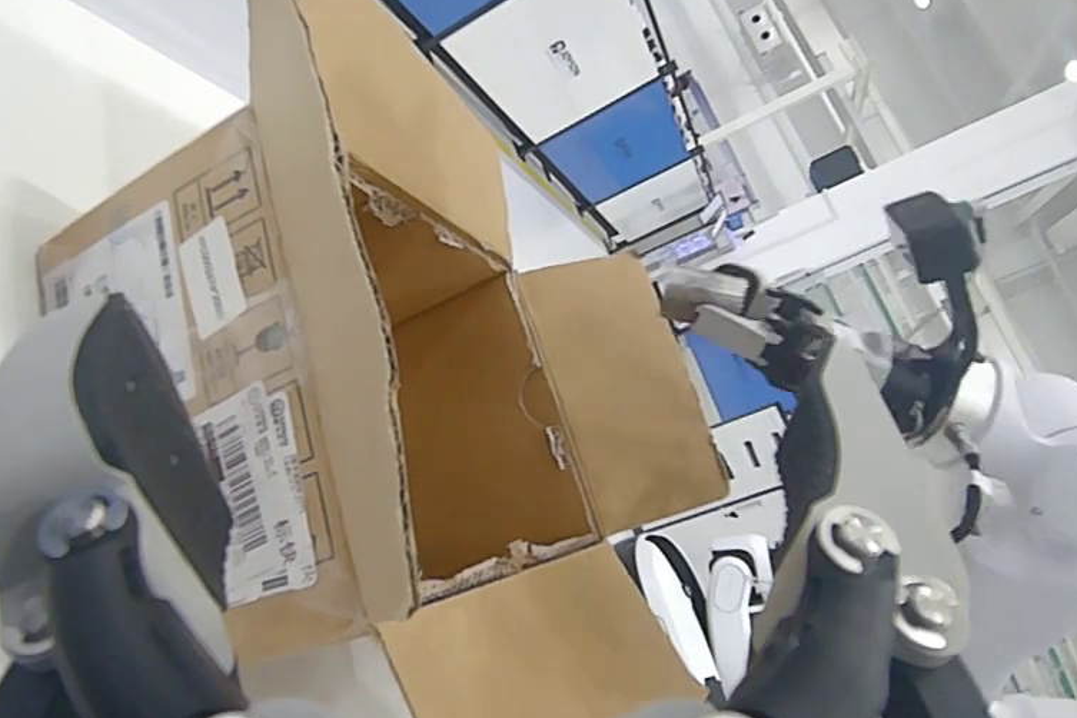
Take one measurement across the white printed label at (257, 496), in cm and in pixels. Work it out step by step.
Actual span ≈ 7.8 cm
Opposite edges: (240, 392), (273, 594)
Span in pixels = √((273 − 240)² + (594 − 392)²) = 205 px
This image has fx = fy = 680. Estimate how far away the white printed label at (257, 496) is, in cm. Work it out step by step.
Distance = focal length × actual span ÷ span in pixels = 680 × 7.8 ÷ 205 = 25.9 cm
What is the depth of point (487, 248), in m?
0.539
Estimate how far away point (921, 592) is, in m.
0.079
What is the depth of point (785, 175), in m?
5.935
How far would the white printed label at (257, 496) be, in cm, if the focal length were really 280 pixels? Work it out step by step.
Distance = focal length × actual span ÷ span in pixels = 280 × 7.8 ÷ 205 = 10.7 cm
